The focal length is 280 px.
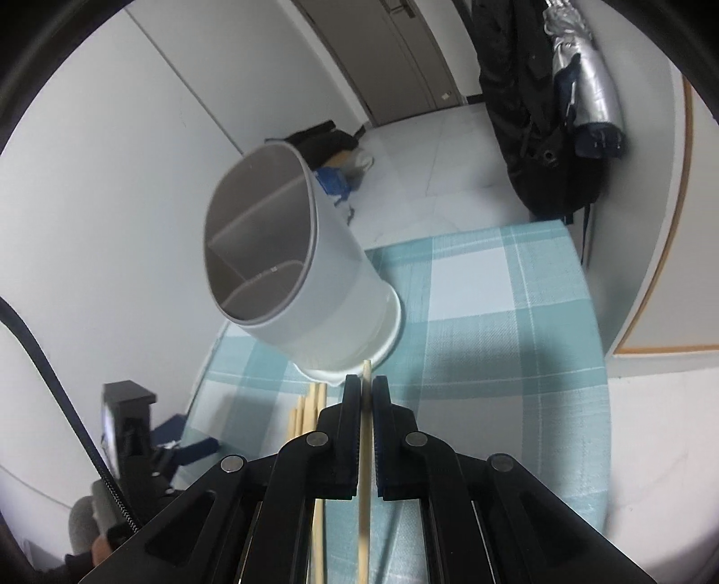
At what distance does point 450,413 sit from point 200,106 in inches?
58.97

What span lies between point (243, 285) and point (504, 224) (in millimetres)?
879

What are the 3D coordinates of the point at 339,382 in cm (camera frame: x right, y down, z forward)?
(-2.4, 6.0, 22.9)

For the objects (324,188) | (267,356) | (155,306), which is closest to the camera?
(267,356)

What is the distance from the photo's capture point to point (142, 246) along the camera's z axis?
753 millimetres

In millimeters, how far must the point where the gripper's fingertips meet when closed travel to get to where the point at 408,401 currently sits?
81

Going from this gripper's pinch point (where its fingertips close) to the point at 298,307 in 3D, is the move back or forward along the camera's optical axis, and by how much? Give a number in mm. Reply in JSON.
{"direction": "forward", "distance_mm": 30}

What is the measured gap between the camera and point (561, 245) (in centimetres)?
20.5

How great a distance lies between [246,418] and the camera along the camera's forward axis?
260mm

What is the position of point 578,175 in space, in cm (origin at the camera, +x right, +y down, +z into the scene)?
(30.1, -19.5, 27.6)

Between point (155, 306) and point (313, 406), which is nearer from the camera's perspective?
point (313, 406)

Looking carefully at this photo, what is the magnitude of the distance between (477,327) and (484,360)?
0.030 metres

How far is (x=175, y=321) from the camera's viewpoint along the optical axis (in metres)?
0.891

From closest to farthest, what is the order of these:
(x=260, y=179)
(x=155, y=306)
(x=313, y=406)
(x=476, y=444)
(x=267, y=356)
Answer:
(x=476, y=444)
(x=260, y=179)
(x=313, y=406)
(x=267, y=356)
(x=155, y=306)

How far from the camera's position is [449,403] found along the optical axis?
0.183 m

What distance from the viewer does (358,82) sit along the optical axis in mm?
1782

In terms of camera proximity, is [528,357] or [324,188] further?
[324,188]

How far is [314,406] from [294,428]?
0.029 meters

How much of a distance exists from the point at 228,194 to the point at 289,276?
0.341 ft

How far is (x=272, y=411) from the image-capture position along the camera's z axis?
0.251 meters

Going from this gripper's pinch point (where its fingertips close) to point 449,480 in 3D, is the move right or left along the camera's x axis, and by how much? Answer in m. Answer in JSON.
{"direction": "right", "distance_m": 0.018}

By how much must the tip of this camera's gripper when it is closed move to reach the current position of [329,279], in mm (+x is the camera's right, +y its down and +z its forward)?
(-24, -56, 35)

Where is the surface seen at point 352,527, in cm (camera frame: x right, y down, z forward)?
(-1.1, 15.2, 15.3)

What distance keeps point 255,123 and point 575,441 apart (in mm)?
1690

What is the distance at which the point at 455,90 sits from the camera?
162.4 cm

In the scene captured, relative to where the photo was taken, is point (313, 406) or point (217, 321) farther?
point (217, 321)

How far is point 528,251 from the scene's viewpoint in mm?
220
